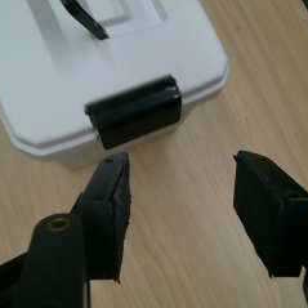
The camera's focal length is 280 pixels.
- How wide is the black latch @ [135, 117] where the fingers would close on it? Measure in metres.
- Probably around 0.037 m.
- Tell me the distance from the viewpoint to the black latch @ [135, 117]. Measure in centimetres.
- The depth is 20.3 cm.
